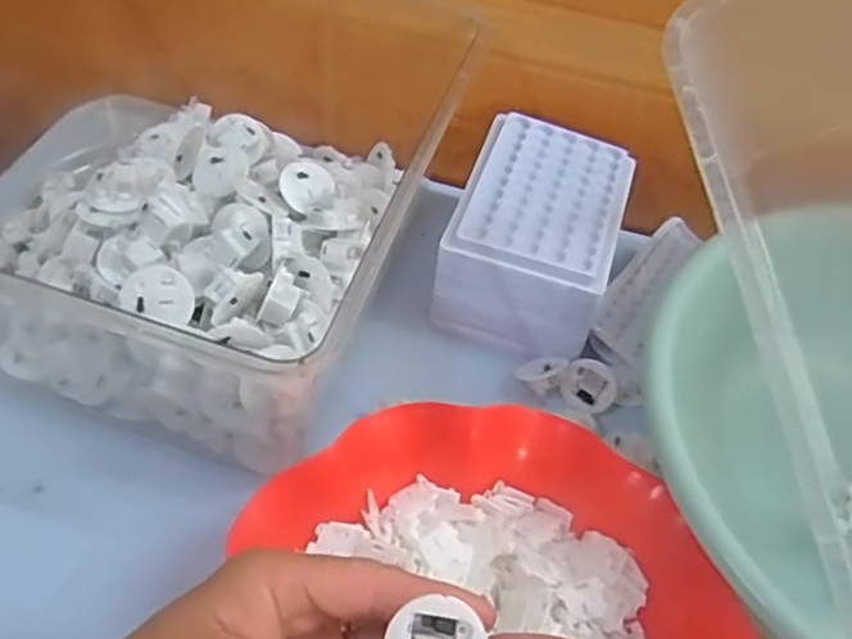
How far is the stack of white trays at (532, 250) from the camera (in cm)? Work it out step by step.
Edge pixels: (567, 128), (497, 345)
Physical size ≈ 14.5 cm
Apparent size = sqrt((567 - 497)^2 + (345 - 128)^2) = 228 px
Focal length ≈ 770 px
Depth = focal length * physical size / apparent size = 770 * 14.5 / 228 = 49.0 cm
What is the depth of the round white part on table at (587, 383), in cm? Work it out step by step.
Edge pixels: (559, 385), (617, 385)
Physical size ≈ 3.5 cm
Apparent size = 617 - 559 = 58 px
Depth = focal length * physical size / apparent size = 770 * 3.5 / 58 = 46.5 cm
